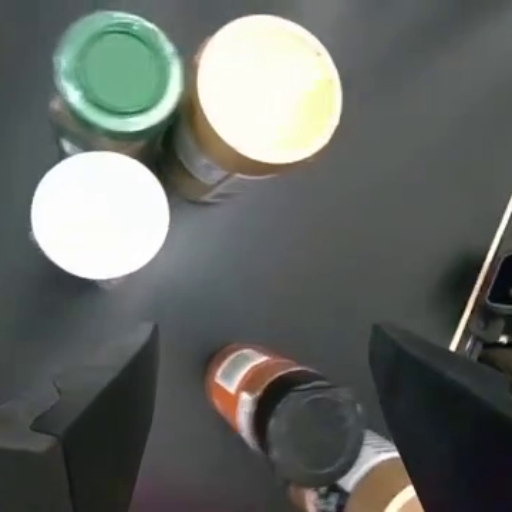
Prompt: Closer to the gripper's fingertips: the green-lidded spice jar near x=117, y=63 or the black lid?
Response: black lid

Prompt: To head to the black lid, should the tan-lidded jar near x=259, y=114 move down or up in the image?
Response: down

Prompt: In terms of the image's left and right, which way does the green-lidded spice jar near x=117, y=63 go to reach the tan-lidded jar near x=259, y=114?
Response: right

